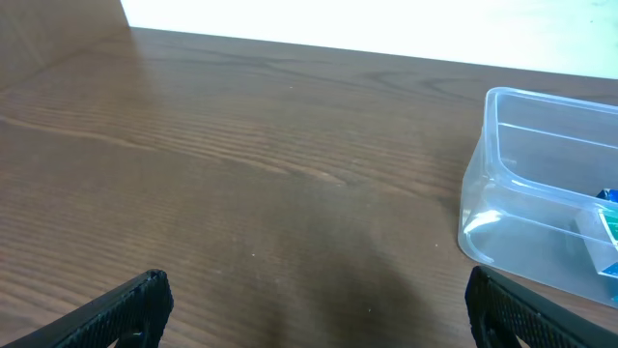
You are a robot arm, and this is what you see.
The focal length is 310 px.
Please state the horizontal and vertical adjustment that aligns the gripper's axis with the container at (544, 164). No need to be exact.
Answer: right 23 centimeters, down 5 centimeters
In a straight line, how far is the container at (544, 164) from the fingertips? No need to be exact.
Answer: 31 centimeters
